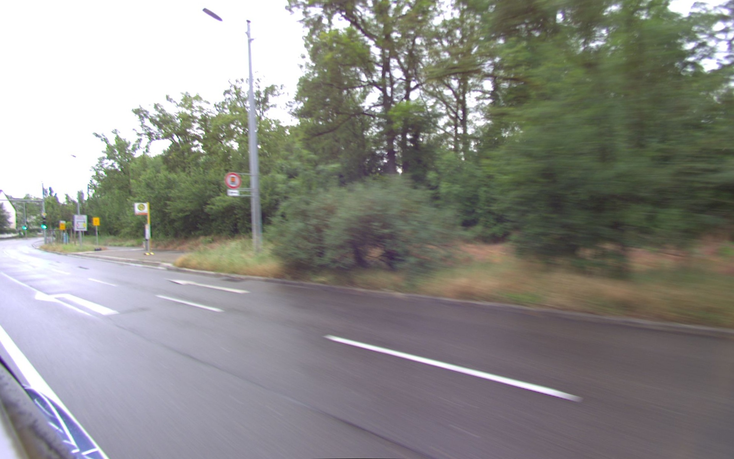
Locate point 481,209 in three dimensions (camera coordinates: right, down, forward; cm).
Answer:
(473, -70, 1498)

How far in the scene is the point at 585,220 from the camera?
6220 millimetres

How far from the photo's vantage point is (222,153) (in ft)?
104

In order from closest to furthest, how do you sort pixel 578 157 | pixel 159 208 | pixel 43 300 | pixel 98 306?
pixel 578 157, pixel 98 306, pixel 43 300, pixel 159 208

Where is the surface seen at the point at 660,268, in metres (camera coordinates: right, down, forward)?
(5.52, 0.73, 7.05)

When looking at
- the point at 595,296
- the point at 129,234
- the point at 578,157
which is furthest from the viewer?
the point at 129,234

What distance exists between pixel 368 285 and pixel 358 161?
14.9 m

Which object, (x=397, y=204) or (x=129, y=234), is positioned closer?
(x=397, y=204)

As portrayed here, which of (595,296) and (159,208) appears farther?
(159,208)

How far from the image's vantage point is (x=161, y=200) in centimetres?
3177

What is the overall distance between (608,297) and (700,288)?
131 centimetres

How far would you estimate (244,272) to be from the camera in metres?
12.4

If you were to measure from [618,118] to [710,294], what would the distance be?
2.75m

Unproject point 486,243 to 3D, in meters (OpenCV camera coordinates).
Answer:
(4.87, 0.56, 14.82)

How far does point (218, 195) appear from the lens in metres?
28.7

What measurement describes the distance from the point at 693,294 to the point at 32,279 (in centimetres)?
1923

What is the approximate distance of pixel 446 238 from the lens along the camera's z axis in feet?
32.2

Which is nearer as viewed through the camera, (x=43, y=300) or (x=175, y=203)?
(x=43, y=300)

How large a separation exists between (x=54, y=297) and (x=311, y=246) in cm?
647

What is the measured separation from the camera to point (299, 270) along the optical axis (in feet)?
38.0

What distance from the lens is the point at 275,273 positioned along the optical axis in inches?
452

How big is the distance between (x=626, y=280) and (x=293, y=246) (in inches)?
304

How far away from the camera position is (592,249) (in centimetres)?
679
